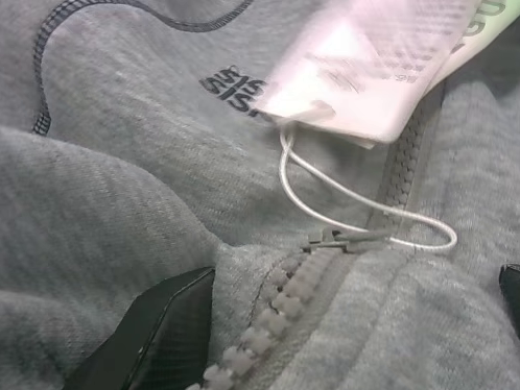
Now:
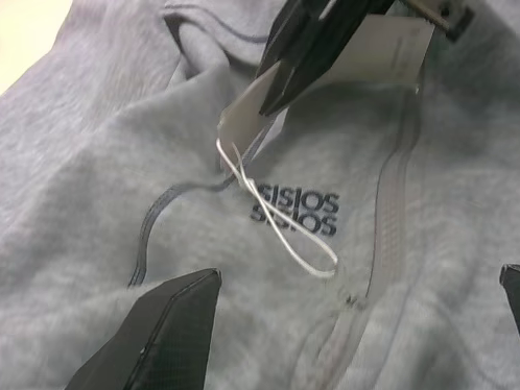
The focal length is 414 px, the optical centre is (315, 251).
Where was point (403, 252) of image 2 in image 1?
moved
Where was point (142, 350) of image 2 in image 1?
on the gripper
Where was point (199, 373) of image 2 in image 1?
on the gripper
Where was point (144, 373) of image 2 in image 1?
on the gripper
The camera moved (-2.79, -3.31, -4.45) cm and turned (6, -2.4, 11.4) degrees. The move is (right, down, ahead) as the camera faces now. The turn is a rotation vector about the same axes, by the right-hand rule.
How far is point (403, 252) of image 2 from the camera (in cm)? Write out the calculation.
Match in image 1: it moved, so can't triangulate
Estimated depth ≈ 14.6 cm
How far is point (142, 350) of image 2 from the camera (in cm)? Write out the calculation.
Match in image 1: it moves with the camera, so can't triangulate
Estimated depth ≈ 6.4 cm
